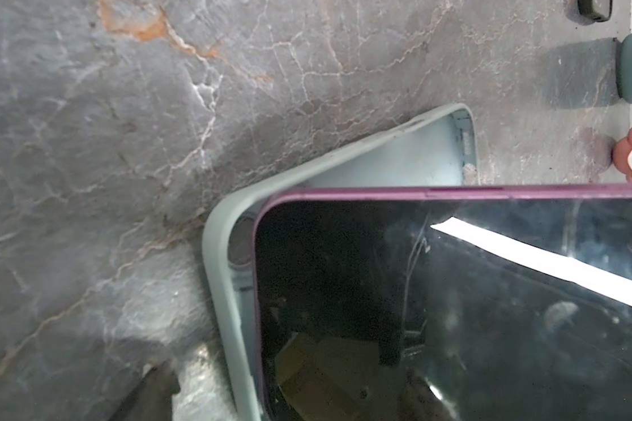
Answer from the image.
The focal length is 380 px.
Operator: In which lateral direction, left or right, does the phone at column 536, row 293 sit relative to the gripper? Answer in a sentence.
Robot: With respect to the fingers, the phone at column 536, row 293 is located on the right.
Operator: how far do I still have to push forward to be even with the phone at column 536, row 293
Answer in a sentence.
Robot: Counting only the direction the gripper points, the phone at column 536, row 293 is ahead of the jaw tips by 1.1 cm.
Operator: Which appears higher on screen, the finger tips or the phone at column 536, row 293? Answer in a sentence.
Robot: The phone at column 536, row 293 is higher in the image.
